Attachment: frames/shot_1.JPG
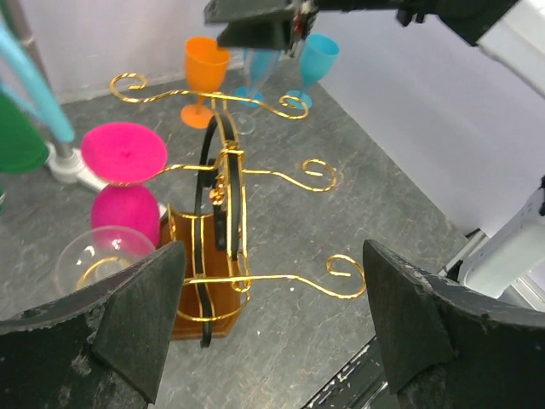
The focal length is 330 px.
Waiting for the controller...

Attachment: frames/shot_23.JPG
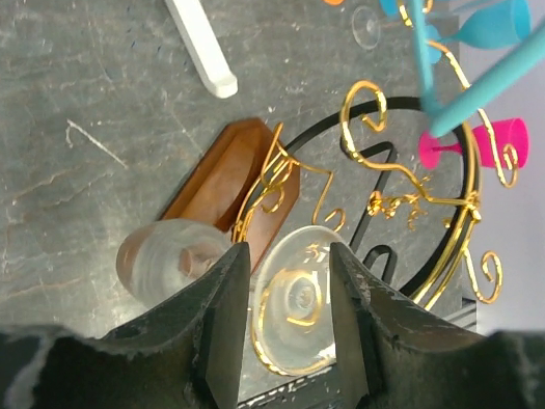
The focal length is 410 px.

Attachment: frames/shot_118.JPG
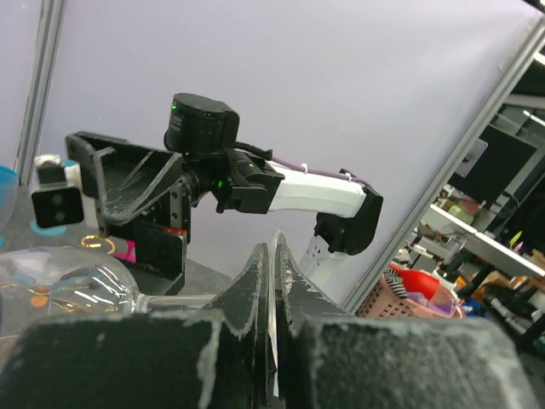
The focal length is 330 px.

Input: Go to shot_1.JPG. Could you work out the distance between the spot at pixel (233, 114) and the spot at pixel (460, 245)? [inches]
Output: 24 inches.
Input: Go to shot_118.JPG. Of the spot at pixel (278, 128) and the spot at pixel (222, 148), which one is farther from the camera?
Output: The spot at pixel (278, 128).
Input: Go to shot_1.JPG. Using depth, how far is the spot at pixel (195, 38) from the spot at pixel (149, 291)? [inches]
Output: 25 inches.
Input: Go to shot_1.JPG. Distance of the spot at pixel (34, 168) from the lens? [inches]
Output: 15 inches.
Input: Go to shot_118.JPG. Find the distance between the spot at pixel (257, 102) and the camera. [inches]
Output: 33 inches.
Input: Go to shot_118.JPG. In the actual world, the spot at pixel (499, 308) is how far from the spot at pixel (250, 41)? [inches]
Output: 161 inches.
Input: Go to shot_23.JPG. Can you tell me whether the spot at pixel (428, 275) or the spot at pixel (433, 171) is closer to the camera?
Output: The spot at pixel (428, 275).
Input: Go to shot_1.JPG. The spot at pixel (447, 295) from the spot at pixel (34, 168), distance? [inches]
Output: 17 inches.
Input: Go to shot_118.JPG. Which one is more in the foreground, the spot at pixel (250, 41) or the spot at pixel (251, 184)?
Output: The spot at pixel (251, 184).
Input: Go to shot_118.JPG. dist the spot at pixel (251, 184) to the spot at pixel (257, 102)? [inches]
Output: 19 inches.
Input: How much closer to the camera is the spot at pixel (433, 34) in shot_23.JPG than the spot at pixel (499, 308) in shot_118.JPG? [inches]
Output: 113 inches.
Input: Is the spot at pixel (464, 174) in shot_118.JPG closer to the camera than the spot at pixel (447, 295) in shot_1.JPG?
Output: No.
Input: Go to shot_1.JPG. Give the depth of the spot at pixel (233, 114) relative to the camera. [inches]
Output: 31 inches.
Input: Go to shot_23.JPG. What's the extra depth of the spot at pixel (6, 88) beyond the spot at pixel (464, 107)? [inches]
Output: 9 inches.
